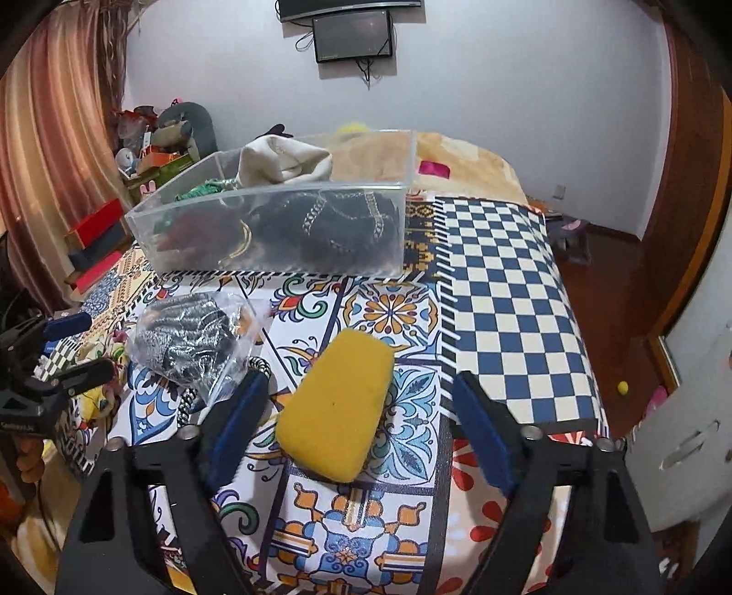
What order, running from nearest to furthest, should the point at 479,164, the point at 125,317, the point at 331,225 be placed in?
the point at 331,225 < the point at 125,317 < the point at 479,164

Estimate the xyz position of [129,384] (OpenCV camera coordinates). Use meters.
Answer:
(-0.165, 0.059, 0.150)

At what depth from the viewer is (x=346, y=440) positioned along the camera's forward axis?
9.4 centimetres

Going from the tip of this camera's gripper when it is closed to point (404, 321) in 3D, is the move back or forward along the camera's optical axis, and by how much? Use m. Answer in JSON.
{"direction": "forward", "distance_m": 0.041}

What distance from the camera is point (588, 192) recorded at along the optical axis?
4.089 feet

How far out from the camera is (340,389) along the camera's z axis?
108 mm

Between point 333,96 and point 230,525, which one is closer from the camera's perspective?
point 230,525

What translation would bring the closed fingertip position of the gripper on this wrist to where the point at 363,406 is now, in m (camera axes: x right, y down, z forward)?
(0.001, 0.003, -0.026)

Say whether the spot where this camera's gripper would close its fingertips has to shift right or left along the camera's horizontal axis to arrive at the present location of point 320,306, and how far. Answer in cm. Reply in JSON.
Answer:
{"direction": "left", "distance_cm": 2.5}

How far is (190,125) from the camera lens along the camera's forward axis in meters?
1.245

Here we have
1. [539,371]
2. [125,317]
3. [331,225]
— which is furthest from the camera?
[125,317]

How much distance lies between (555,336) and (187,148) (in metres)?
1.918

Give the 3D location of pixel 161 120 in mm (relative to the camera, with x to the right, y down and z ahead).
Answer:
(-1299, -1220, 1236)

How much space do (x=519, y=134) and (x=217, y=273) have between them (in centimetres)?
165.5

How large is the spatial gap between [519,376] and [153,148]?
1.987m

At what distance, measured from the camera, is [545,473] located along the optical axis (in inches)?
2.01

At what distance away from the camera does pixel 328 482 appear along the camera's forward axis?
4.20 inches

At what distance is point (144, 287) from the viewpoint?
0.235m

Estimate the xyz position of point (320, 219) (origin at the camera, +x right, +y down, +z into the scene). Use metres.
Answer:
(-0.022, -0.051, 0.168)

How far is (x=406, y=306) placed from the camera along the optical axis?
17.8cm

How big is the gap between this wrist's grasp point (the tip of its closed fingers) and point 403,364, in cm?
3.2

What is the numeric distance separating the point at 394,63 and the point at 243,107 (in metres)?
0.909

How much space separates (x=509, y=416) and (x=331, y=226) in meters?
0.142

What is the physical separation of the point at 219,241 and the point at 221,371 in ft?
0.358

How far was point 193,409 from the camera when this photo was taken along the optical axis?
13.3 cm

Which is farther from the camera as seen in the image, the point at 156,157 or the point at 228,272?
the point at 156,157

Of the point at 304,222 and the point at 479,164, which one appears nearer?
the point at 304,222
